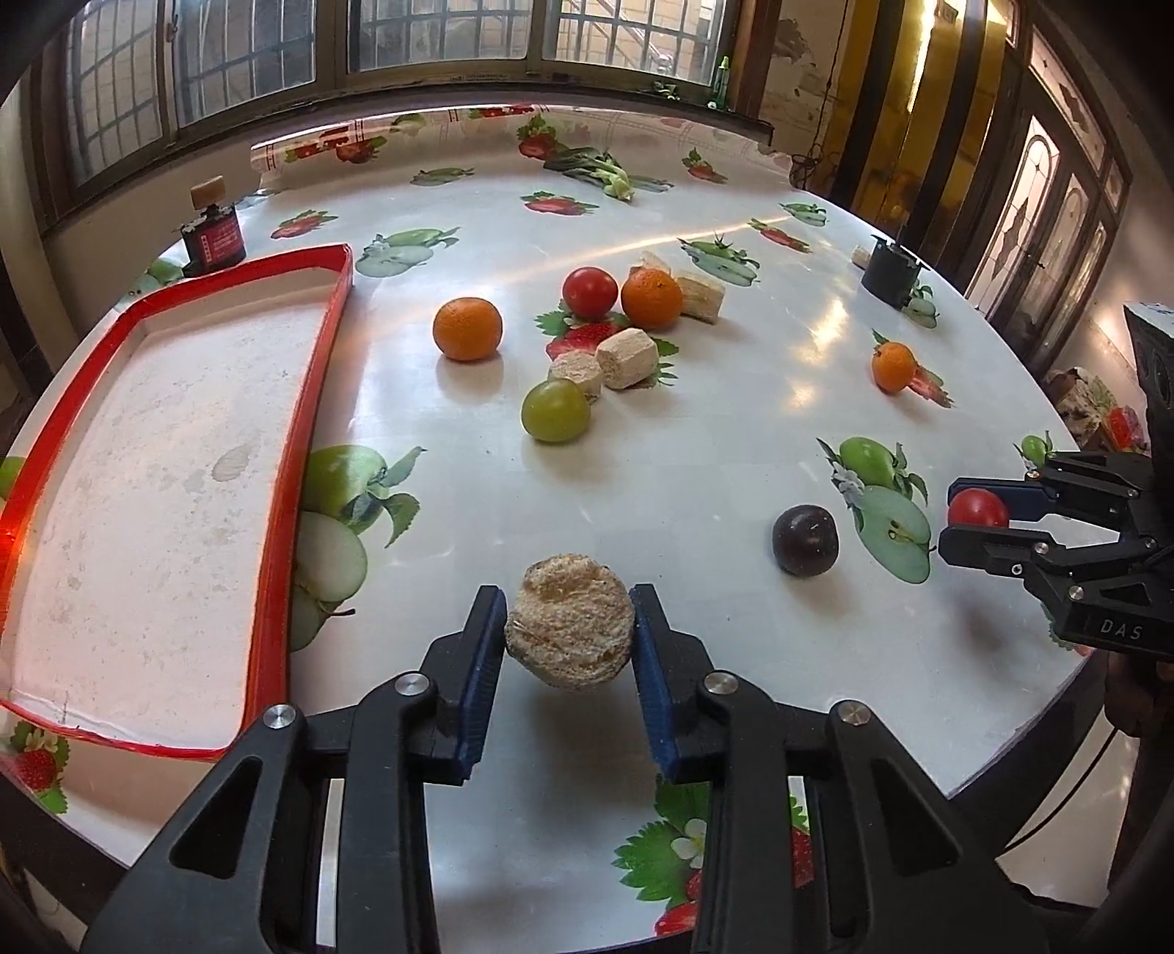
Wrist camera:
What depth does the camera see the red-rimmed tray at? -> Approx. 13.7 cm.
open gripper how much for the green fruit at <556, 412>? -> Approx. 2.8 cm.
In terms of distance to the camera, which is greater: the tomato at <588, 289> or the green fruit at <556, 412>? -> The tomato.
